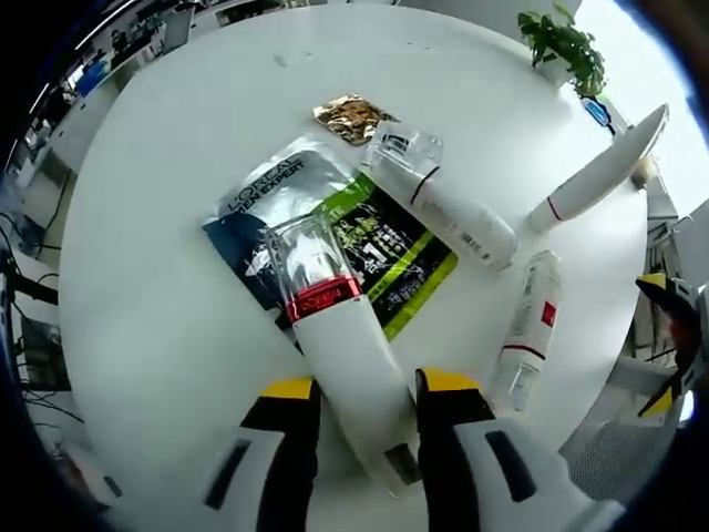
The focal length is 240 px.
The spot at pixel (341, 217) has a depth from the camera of 6 in.
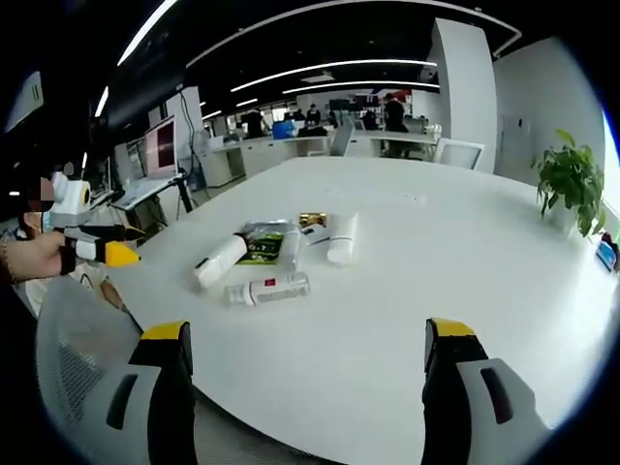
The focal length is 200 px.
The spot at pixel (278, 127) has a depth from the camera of 104 in.
